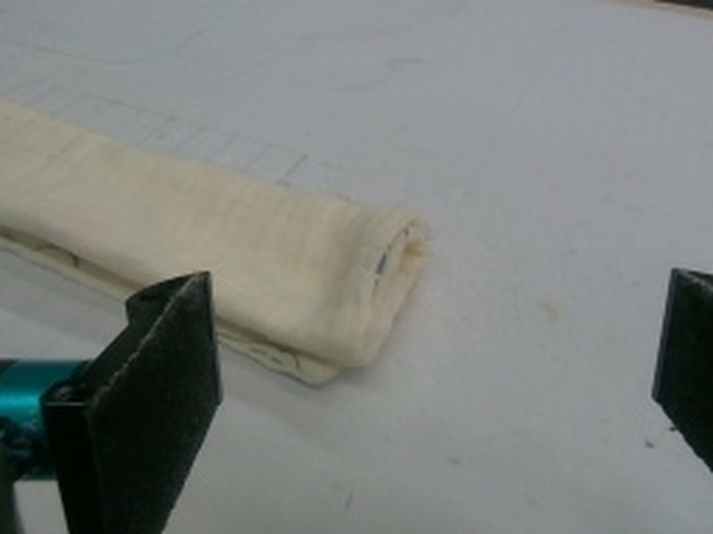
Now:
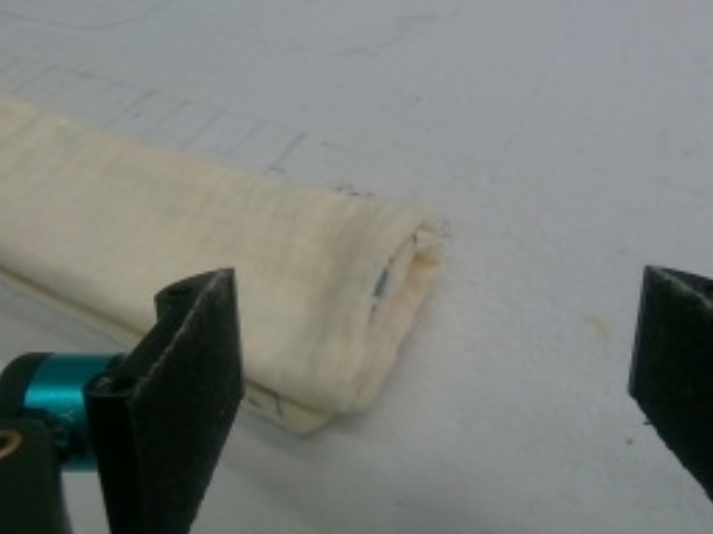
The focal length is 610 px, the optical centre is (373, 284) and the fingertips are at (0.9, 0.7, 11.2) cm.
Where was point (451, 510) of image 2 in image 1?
[431, 442]
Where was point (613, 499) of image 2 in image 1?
[555, 436]
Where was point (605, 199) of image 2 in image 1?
[559, 212]
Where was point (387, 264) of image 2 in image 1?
[386, 249]
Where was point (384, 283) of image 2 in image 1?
[384, 264]
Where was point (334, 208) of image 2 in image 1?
[339, 210]
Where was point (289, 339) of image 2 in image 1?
[309, 311]
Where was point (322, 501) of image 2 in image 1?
[332, 434]
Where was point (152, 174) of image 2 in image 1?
[186, 183]
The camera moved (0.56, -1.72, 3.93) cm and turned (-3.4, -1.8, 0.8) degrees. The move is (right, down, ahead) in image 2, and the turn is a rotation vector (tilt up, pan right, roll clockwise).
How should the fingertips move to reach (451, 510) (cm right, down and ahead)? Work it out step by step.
Same point in image 1: (431, 442)
Lens distortion: small
With the camera's turn undone = (431, 442) rotated by (3.4, 1.8, -0.8) degrees = (451, 403)
Parallax in y = 403 - 510 = -107 px
Pixels from centre = 403 - 284 = 119 px
Depth = (focal length * move down - pixels from centre * move ahead) / parallax = (610 * (-1.72) - 119 * 3.93) / (-107) = (-1049.2 - 467.67) / (-107) = -1516.87 / (-107) = 14.2 cm
Right of the camera = (x - centre x) * depth / focal length = (451 - 373) * 14.2 / 610 = 1.8 cm
Down from the camera = (y - centre y) * depth / focal length = (510 - 284) * 14.2 / 610 = 5.3 cm
From the fingertips = (right, down, depth) - fingertips = (1.8, 5.3, 14.2) - (0.9, 0.7, 11.2) = (0.9, 4.6, 3.0) cm
Between the fingers? no
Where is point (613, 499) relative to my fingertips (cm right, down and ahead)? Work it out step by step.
Same point in image 1: (555, 436)
Lens distortion: small
With the camera's turn undone = (555, 436) rotated by (3.4, 1.8, -0.8) degrees = (575, 397)
Parallax in y = 397 - 499 = -102 px
Pixels from centre = 397 - 284 = 113 px
Depth = (focal length * move down - pixels from centre * move ahead) / parallax = (610 * (-1.72) - 113 * 3.93) / (-102) = (-1049.2 - 444.09) / (-102) = -1493.29 / (-102) = 14.6 cm
Right of the camera = (x - centre x) * depth / focal length = (613 - 373) * 14.6 / 610 = 5.7 cm
Down from the camera = (y - centre y) * depth / focal length = (499 - 284) * 14.6 / 610 = 5.1 cm
From the fingertips = (right, down, depth) - fingertips = (5.7, 5.1, 14.6) - (0.9, 0.7, 11.2) = (4.8, 4.4, 3.4) cm
Between the fingers? no
